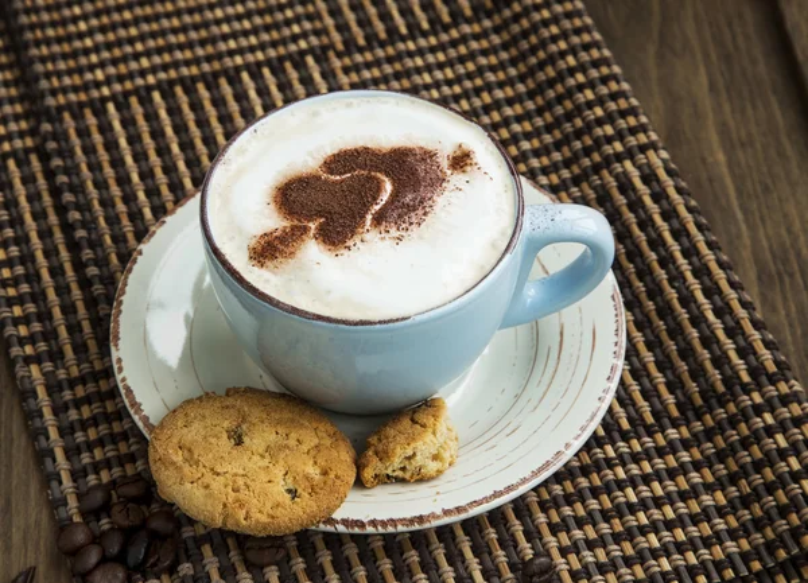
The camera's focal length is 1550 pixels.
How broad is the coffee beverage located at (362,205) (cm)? It measures about 8.8 centimetres.
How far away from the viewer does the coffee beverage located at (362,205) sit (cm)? That's 44.3 centimetres.
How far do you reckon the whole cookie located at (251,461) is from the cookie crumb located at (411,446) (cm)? ~4.6 centimetres
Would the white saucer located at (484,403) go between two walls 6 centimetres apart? No
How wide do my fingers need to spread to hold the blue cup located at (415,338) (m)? Just about 0.089 metres.
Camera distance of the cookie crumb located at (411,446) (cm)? 44.2 centimetres from the camera.
